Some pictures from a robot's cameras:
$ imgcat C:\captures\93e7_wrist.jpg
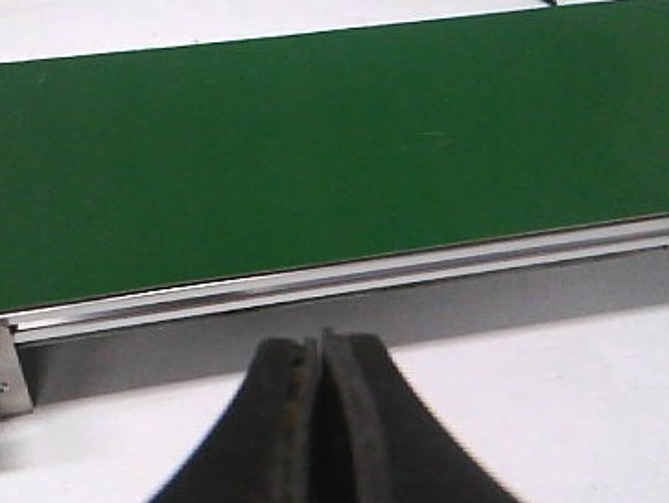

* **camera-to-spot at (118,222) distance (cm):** 38
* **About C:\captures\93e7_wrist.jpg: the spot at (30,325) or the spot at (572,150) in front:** spot at (30,325)
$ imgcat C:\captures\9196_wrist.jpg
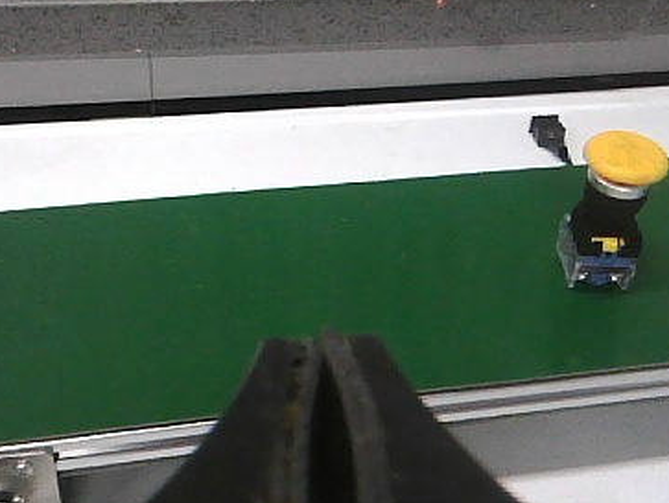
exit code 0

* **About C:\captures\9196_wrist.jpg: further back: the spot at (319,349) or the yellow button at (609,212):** yellow button at (609,212)
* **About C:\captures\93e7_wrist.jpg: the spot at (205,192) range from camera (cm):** 39
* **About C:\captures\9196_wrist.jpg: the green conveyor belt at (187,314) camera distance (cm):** 43
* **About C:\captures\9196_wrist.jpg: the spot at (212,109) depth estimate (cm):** 68
